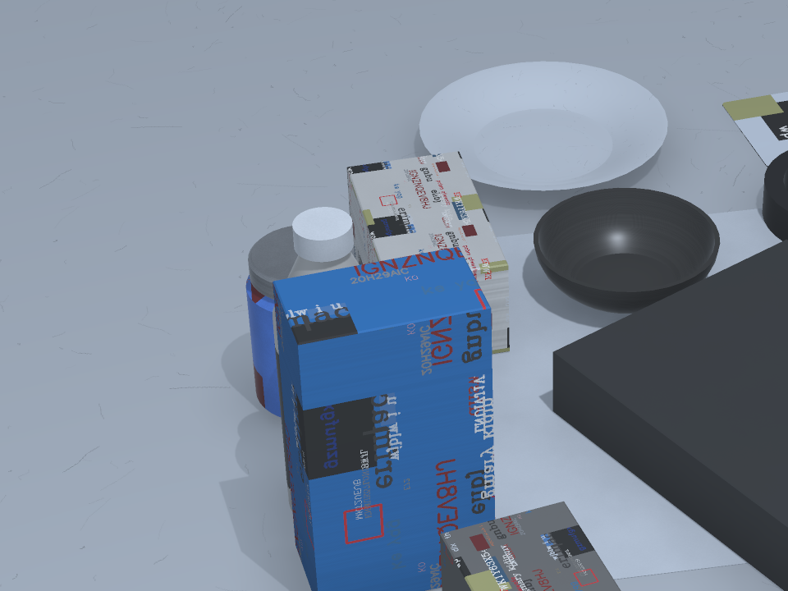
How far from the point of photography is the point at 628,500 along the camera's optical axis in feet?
4.026

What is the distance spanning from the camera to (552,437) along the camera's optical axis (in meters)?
1.273

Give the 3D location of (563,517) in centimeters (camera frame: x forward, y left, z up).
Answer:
(110.5, -8.2, -10.8)

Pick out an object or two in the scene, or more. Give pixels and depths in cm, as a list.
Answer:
- bowl [625,247]: 141.1 cm
- plate [545,125]: 153.7 cm

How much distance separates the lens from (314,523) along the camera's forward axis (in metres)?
1.129

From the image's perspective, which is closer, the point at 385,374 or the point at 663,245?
the point at 385,374

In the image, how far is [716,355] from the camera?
1256mm

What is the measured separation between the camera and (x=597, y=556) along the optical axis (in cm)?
108.2

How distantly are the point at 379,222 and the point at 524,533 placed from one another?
0.986 ft

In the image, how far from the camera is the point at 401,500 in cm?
113.6

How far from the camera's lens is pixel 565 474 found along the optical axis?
4.089ft

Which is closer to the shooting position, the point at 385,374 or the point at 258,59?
the point at 385,374

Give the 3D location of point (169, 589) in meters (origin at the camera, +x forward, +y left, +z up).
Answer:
(1.185, 0.117, -0.153)

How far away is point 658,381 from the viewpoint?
4.066 feet

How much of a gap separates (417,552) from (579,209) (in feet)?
1.073

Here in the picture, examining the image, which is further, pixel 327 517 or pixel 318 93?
pixel 318 93

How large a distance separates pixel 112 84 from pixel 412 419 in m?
0.586

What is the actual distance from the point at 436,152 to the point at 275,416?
0.265 meters
